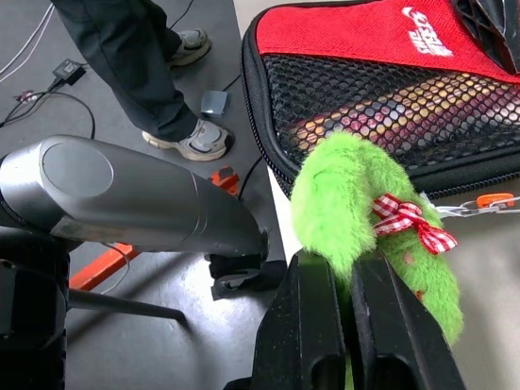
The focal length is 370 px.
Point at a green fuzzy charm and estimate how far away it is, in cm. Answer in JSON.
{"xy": [341, 180], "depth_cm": 8.9}
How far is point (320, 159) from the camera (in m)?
0.10
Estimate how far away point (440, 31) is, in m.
0.18
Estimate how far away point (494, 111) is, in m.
0.16
